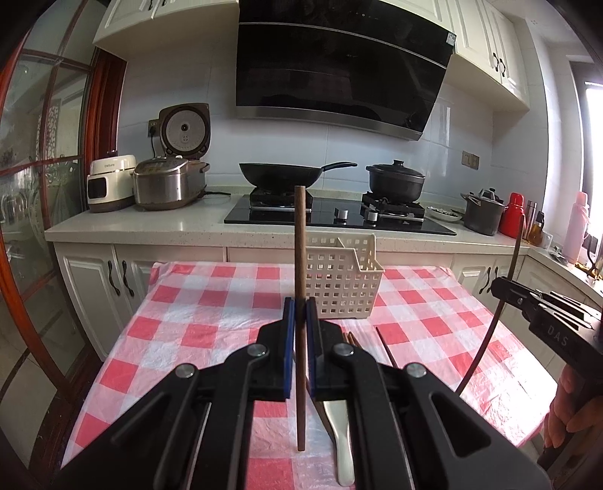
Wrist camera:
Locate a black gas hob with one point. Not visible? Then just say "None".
(339, 215)

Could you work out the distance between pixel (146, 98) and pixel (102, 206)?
647 millimetres

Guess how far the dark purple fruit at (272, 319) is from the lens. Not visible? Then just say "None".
None

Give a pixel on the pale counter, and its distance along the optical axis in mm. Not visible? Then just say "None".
(151, 226), 568 millimetres

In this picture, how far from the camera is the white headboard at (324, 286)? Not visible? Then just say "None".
None

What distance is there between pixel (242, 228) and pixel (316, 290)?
295 millimetres

